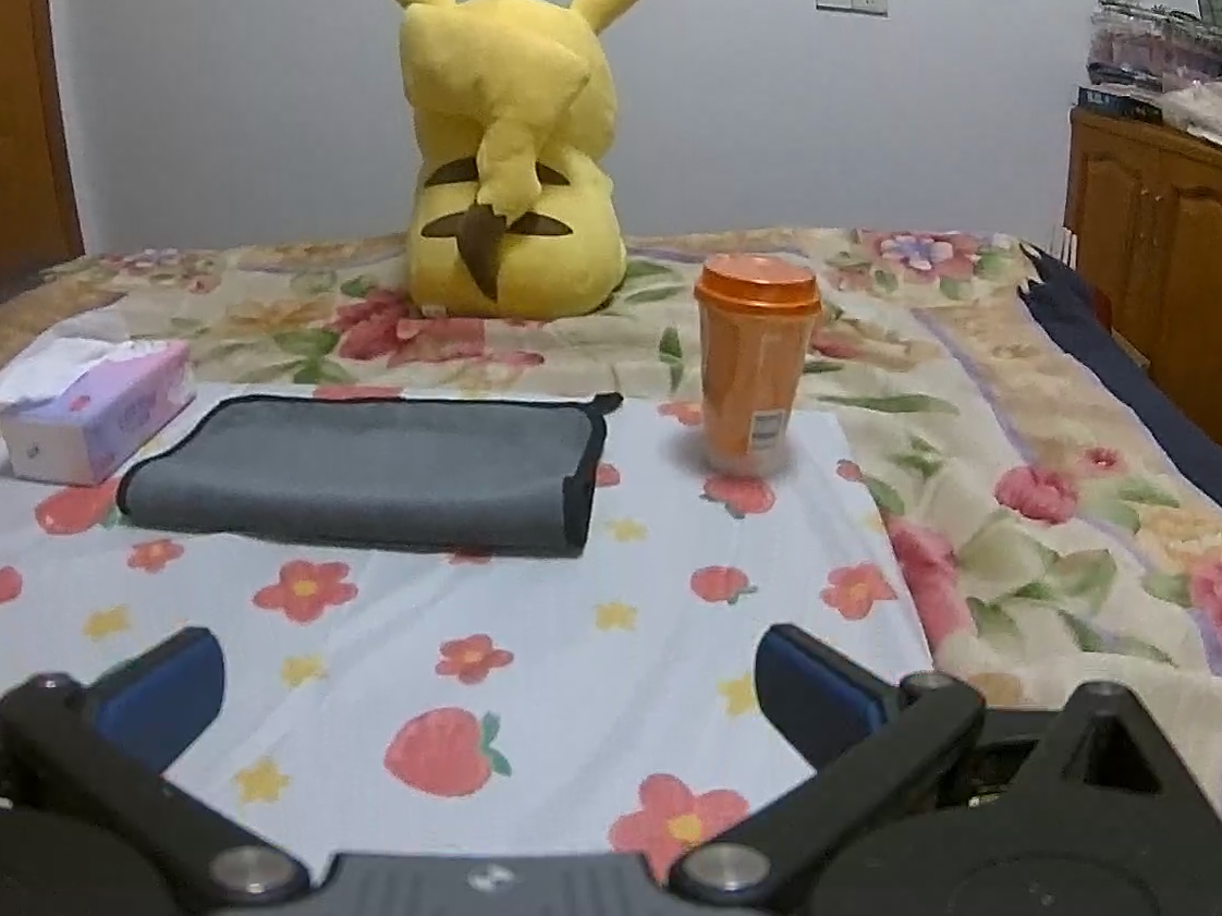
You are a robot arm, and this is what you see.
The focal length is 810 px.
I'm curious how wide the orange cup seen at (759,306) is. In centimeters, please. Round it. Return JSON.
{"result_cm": 7}
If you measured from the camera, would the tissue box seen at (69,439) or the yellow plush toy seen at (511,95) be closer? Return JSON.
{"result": "tissue box"}
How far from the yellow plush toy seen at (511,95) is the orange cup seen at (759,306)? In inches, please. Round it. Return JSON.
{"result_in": 16}
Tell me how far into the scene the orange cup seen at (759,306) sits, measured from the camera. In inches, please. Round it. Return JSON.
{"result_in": 18}
